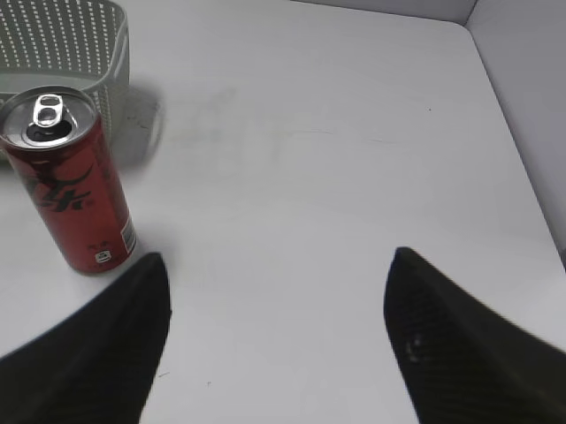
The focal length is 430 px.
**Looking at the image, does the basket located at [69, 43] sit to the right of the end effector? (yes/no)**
No

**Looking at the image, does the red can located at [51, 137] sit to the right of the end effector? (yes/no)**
No

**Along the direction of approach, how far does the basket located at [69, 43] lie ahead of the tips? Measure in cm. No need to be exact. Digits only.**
38

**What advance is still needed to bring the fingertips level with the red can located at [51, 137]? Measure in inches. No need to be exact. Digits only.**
5

